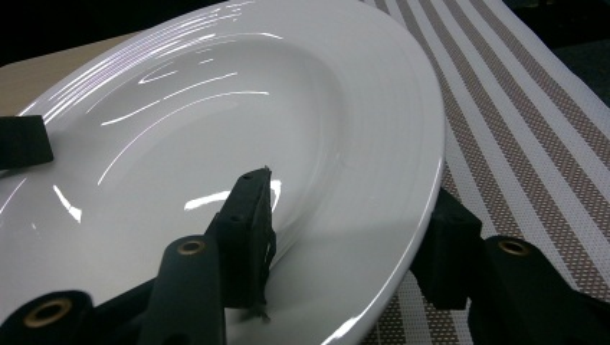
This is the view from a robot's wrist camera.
> What's the z-distance of the placemat located at x=518, y=108 from the camera? No need to be exact.
about 9 in
> The plate located at x=216, y=114 — depth? No need to be exact.
about 7 in
> Give me the range from the camera to the spot at x=124, y=256. No need to be exact.
about 5 in
> Is the spot at x=284, y=79 less than 3 in away from where the picture was taken?
nope
> I want to know how far the placemat located at x=518, y=108 is from the plate located at x=216, y=114. No need to be exact.
about 8 in
